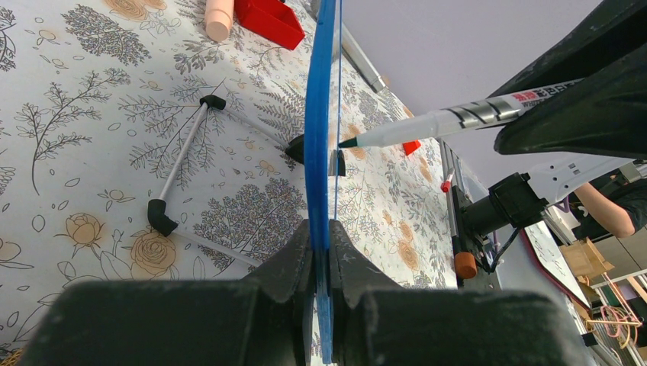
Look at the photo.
Would you say point (209, 67) is behind point (91, 151), depth-wise, from the camera's view? (yes/no)
Yes
In three-dimensional space, how far apart are point (91, 151) and point (218, 235) in centimetres? Answer in a sentence.
As the crow flies, point (91, 151) to point (218, 235) is 9.8 cm.
Let me check the distance from point (209, 67) to point (32, 301). [centimetres] Tell me briefly.
Straight-line distance, point (209, 67) to point (32, 301): 26.3 cm.
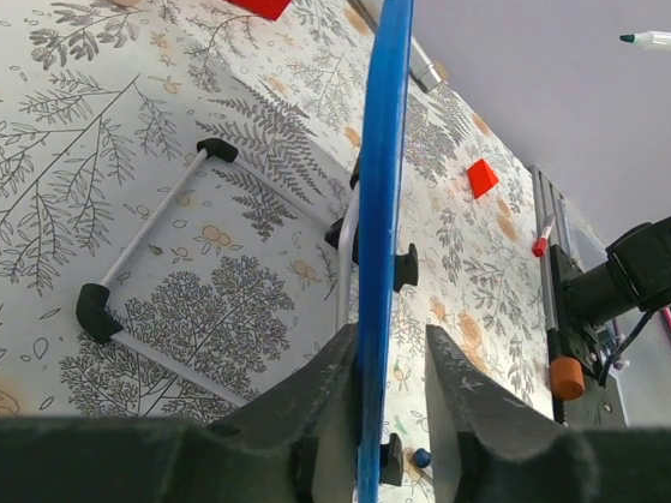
In three-dimensional space, how far apart are point (589, 171) and point (6, 312) in centimetres? Answer in a sentence.
As the crow flies, point (589, 171) to point (6, 312) is 82.9 cm.
Let me check the distance from point (274, 348) to point (400, 313). [centimetres] Tell me briefly.
Straight-line distance, point (274, 348) to point (400, 313): 12.0 cm.
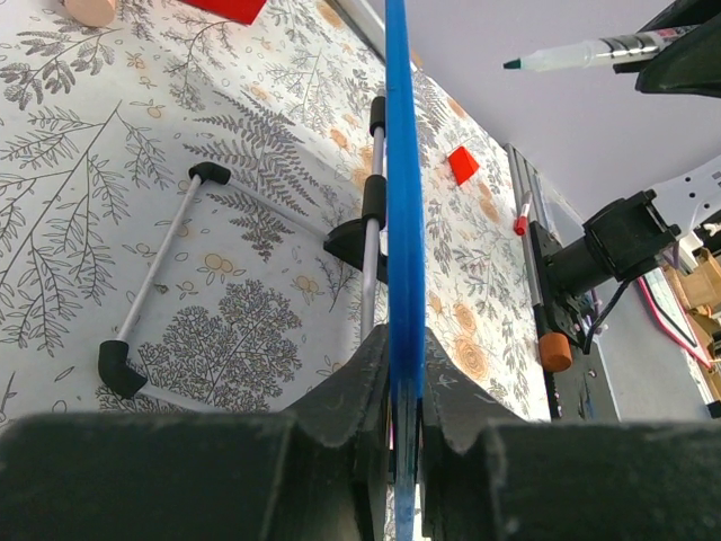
In three-dimensional space, how far apart are point (71, 104) and point (292, 25) in centimetres? Answer in a sentence.
As the crow flies, point (71, 104) to point (292, 25) is 29.7 cm.
Let me check the distance from point (6, 221) to point (697, 374). [centimetres] Tell me briefly.
Straight-line distance, point (6, 221) to point (697, 374): 107.0 cm.
